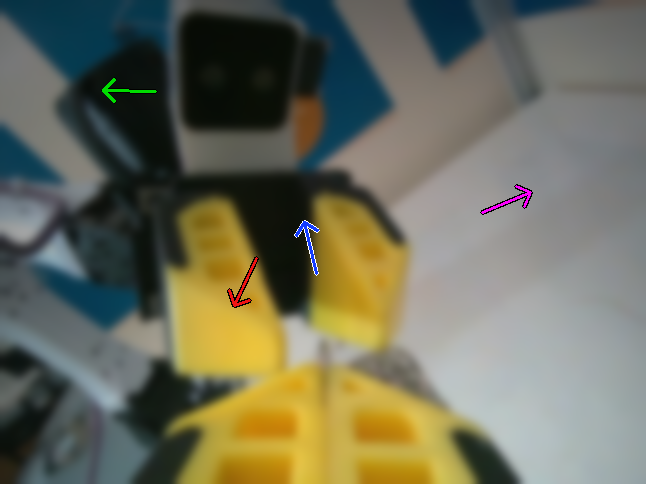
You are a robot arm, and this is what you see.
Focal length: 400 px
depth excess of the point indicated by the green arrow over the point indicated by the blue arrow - 1.2 inches
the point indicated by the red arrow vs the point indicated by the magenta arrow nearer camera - The point indicated by the red arrow
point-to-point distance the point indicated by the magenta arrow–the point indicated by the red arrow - 21.1 inches
